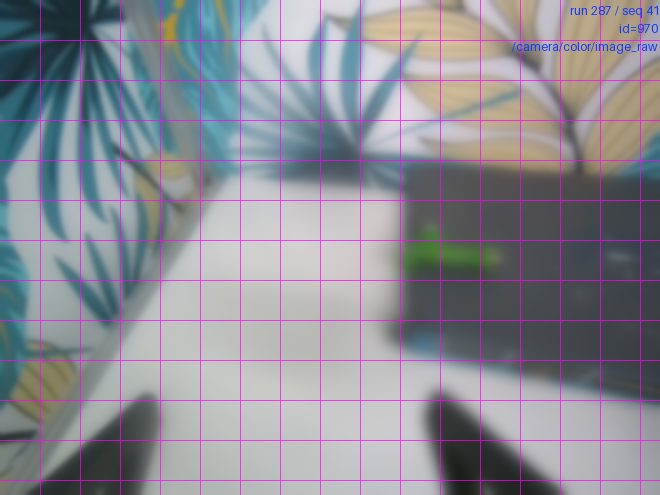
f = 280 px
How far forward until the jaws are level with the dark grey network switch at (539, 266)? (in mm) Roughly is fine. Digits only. 211
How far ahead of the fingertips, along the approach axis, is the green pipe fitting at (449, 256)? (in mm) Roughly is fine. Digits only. 214
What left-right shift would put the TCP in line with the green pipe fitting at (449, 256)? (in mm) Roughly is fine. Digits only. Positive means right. +179
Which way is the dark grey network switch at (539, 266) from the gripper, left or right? right
